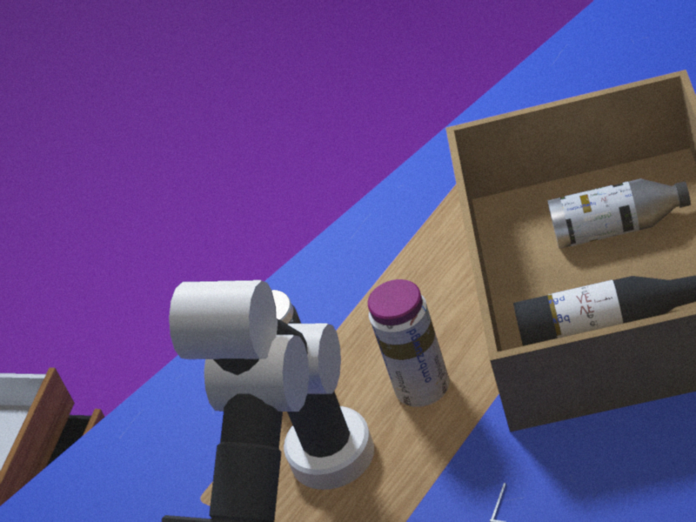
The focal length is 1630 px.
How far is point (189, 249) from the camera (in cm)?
357.3
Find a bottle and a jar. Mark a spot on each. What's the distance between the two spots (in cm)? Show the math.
Bottle: pixel (614, 210), depth ≈ 193.3 cm
Jar: pixel (408, 343), depth ≈ 178.0 cm
Offset in the image plane ≈ 29.1 cm
Depth offset = 193.3 − 178.0 = 15.3 cm
Distance = √(offset in the image plane² + depth offset²) = √(29.1² + 15.3²) = 32.9 cm
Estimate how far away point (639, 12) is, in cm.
228.2
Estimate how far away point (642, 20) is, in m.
2.268
